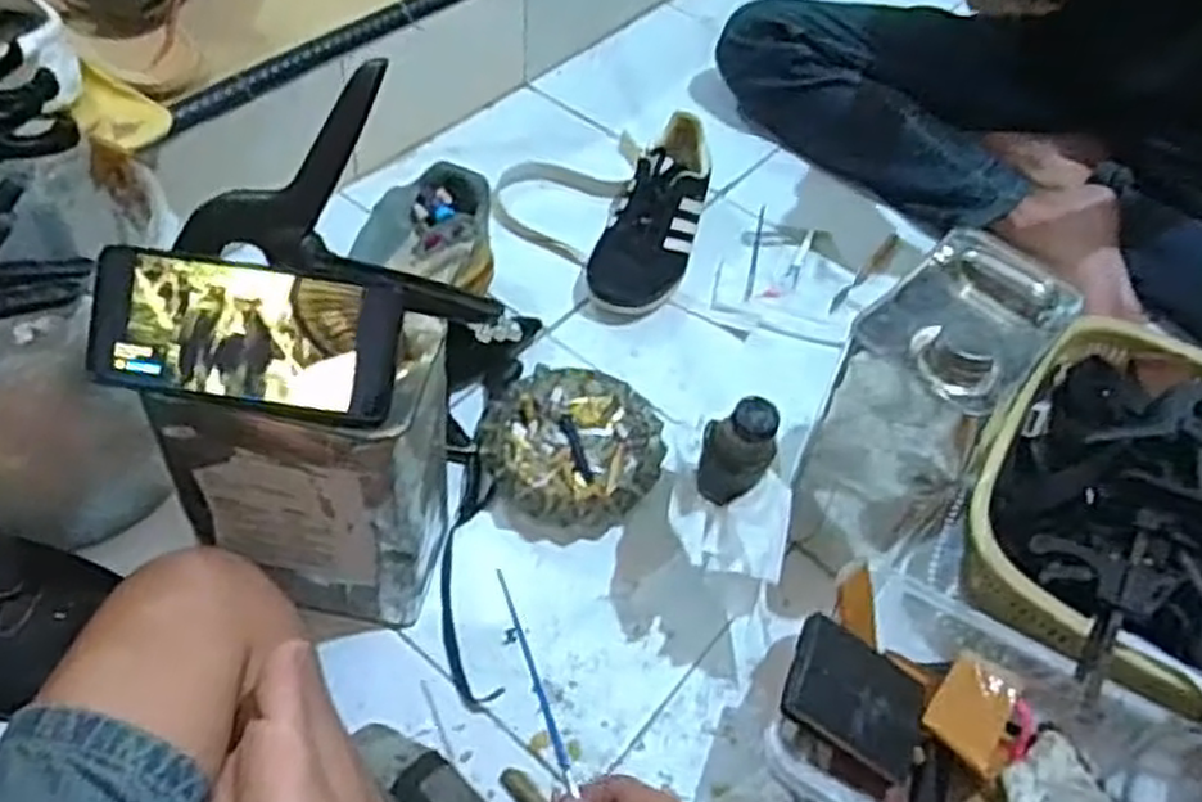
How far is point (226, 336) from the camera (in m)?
0.54
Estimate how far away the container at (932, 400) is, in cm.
73.9
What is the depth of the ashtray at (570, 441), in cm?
81.1
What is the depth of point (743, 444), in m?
0.66
